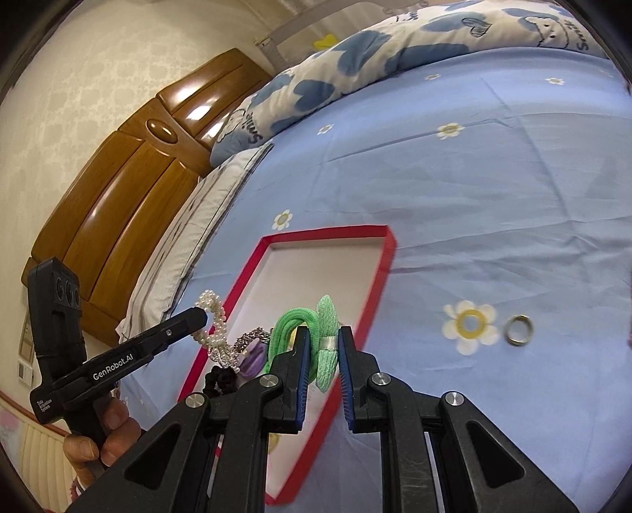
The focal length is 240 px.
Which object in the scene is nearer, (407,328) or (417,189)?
(407,328)

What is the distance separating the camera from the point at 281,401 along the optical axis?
0.069 metres

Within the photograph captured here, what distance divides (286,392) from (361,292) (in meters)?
0.180

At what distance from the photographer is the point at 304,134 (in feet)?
2.030

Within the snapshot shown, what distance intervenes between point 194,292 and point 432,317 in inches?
18.63

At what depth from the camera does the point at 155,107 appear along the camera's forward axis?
0.755m

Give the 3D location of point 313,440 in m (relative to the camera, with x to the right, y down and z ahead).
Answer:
(-0.006, 0.133, 0.157)

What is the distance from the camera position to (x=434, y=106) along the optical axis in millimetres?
349

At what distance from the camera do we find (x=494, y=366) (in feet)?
0.437

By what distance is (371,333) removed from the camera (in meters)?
0.212

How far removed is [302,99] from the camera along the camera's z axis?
65.9 cm

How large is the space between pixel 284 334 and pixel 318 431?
0.097 meters

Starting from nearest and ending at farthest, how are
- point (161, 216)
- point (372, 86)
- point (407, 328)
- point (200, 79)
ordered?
1. point (407, 328)
2. point (372, 86)
3. point (161, 216)
4. point (200, 79)

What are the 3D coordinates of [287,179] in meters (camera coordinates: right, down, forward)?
(-0.075, -0.200, 0.502)

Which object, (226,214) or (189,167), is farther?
(189,167)

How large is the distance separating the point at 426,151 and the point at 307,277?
24.9cm

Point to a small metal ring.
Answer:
[519, 329]

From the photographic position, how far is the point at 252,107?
2.531 ft

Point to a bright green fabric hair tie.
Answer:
[325, 327]
